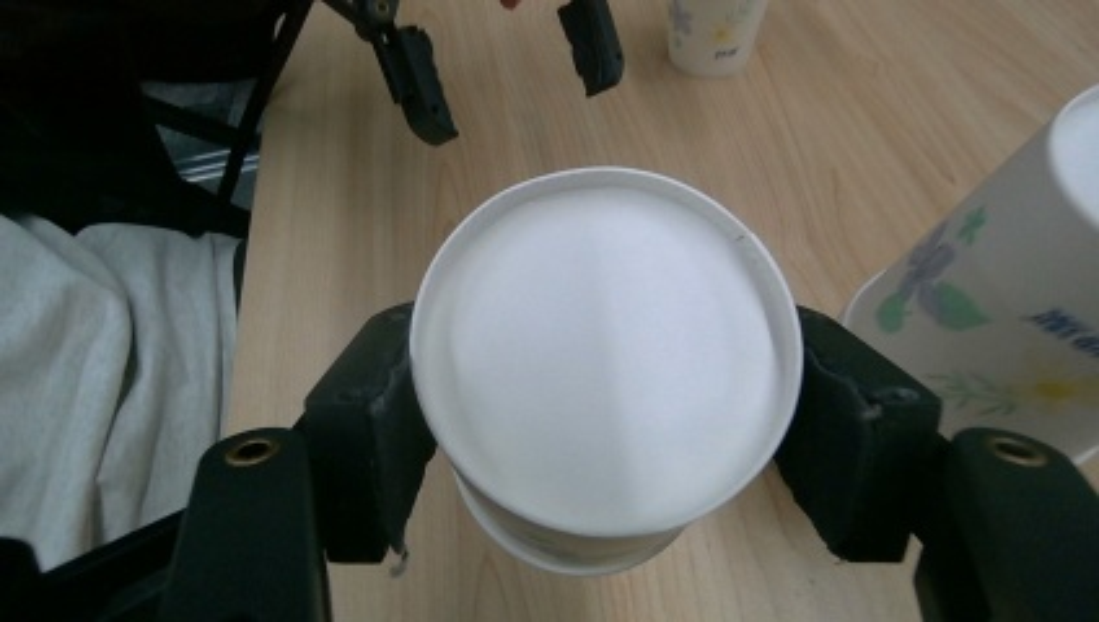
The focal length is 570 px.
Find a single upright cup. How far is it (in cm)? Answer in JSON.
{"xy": [716, 32], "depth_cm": 33.7}
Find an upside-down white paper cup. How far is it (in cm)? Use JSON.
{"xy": [602, 351], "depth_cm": 8.2}
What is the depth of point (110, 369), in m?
0.287
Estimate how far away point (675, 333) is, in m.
0.083
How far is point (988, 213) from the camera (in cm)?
11.8
